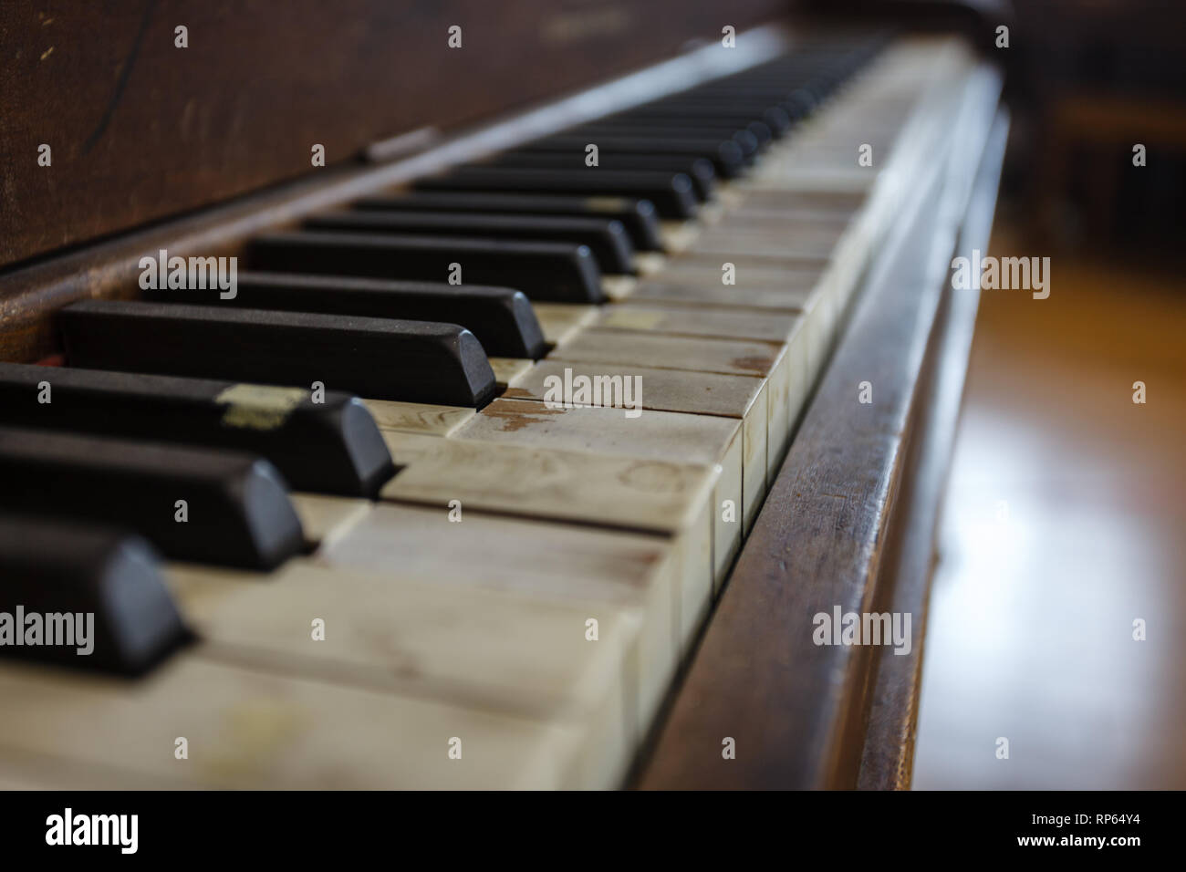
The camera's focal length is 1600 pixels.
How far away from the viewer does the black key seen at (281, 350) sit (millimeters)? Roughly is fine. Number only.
332
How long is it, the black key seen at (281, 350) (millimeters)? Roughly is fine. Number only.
90
